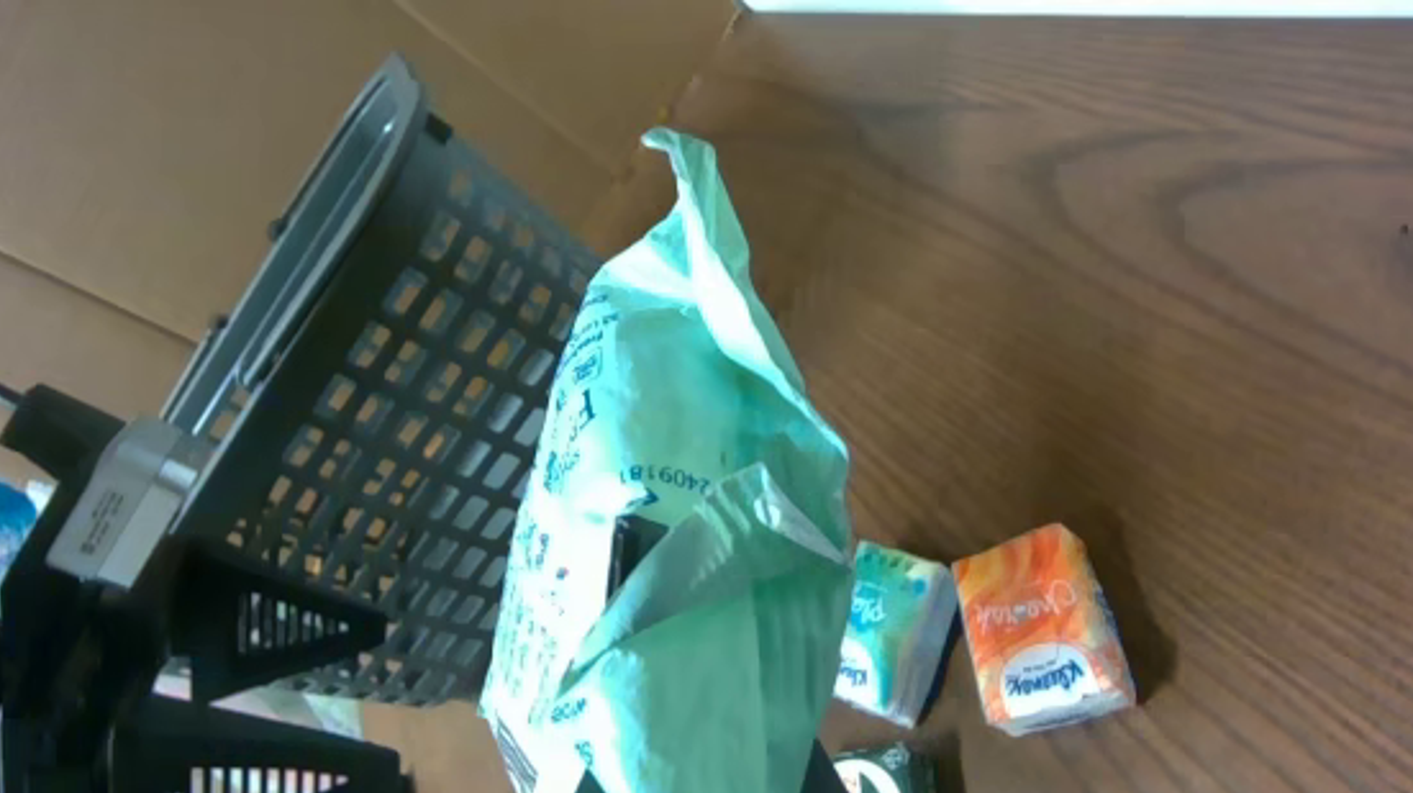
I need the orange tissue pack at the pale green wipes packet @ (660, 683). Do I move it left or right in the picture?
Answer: left
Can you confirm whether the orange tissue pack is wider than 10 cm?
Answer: No
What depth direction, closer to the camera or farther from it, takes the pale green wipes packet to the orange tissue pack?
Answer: farther
